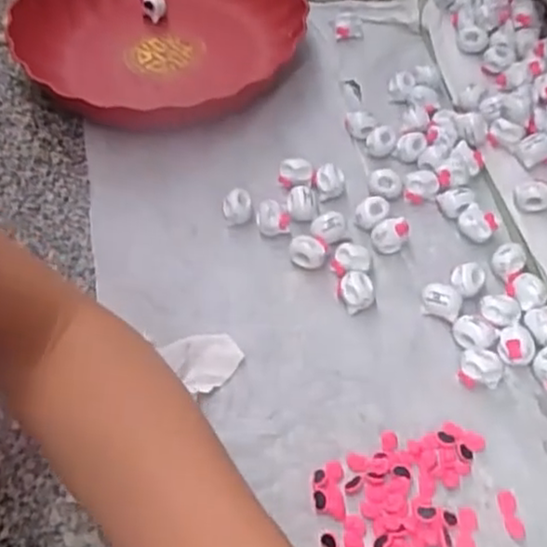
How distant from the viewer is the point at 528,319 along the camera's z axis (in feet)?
1.441

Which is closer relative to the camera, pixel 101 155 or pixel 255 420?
pixel 255 420

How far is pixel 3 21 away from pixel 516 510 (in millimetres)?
598

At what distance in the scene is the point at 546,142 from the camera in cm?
50.4

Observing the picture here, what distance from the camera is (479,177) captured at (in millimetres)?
524

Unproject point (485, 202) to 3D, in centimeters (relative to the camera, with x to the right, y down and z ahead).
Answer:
(15.4, -5.2, 50.1)

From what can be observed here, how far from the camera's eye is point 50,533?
15.00 inches

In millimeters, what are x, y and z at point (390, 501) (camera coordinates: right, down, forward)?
(64, 124, 384)

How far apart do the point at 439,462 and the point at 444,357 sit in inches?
2.74

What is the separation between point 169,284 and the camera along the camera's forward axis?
0.477m

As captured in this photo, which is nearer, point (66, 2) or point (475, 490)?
point (475, 490)

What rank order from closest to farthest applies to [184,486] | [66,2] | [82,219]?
[184,486] → [82,219] → [66,2]

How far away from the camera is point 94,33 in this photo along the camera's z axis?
639mm

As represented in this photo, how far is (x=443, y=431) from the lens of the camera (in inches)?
16.02

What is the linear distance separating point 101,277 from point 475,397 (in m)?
0.255

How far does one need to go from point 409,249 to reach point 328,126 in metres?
0.128

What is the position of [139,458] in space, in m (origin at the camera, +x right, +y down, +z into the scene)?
(-0.058, 0.080, 0.305)

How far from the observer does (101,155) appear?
1.809 ft

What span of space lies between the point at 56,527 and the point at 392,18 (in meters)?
0.521

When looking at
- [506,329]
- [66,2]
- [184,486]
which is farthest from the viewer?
[66,2]

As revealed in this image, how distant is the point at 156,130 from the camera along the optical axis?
0.553 metres

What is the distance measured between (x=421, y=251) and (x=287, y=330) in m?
0.117

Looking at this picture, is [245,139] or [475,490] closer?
[475,490]
